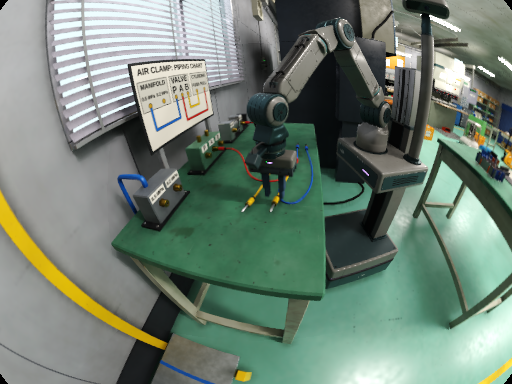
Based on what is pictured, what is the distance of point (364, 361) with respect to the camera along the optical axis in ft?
1.978

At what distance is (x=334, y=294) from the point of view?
0.997 meters

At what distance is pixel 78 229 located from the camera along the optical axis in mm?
429

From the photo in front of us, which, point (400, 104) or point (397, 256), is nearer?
point (400, 104)

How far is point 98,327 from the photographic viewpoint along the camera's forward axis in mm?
422

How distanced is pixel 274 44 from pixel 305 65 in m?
4.853

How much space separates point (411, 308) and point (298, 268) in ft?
3.823

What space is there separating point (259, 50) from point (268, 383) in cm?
374.5

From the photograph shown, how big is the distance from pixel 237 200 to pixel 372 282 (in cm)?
110.7

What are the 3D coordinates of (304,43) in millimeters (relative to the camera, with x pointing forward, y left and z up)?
(327, -110, 337)

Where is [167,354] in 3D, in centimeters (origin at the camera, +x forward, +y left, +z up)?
(67.2, 47.7, -87.7)

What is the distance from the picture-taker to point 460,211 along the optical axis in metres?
1.269

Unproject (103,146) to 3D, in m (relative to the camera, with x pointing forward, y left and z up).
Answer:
(0.520, 0.557, 0.166)

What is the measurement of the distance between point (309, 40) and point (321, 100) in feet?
5.569

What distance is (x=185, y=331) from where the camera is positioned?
34.21 inches

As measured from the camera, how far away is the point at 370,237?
1015 millimetres

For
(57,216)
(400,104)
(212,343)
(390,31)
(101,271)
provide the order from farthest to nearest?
(390,31), (212,343), (400,104), (101,271), (57,216)

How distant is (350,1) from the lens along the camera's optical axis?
1024 mm

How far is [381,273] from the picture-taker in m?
1.036

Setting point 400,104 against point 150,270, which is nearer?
point 150,270

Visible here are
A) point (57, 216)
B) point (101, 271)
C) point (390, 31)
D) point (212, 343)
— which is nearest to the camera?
point (57, 216)

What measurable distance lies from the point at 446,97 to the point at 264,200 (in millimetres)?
7510

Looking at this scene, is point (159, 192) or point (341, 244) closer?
point (159, 192)
